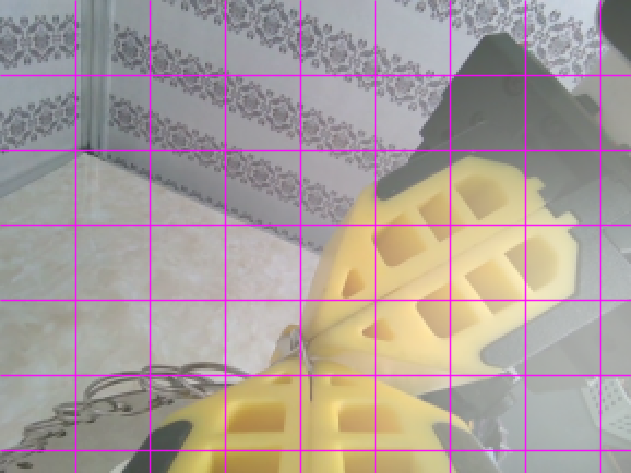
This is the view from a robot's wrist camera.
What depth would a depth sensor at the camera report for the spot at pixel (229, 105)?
719 mm
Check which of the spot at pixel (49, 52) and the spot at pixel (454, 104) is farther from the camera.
The spot at pixel (49, 52)
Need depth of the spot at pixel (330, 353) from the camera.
89 mm
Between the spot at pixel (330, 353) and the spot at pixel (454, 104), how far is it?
90 mm
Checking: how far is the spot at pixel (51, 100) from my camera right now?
677 mm
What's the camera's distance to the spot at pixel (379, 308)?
86 mm
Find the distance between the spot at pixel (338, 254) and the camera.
90 mm
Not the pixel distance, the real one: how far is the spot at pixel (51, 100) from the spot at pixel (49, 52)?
83 mm
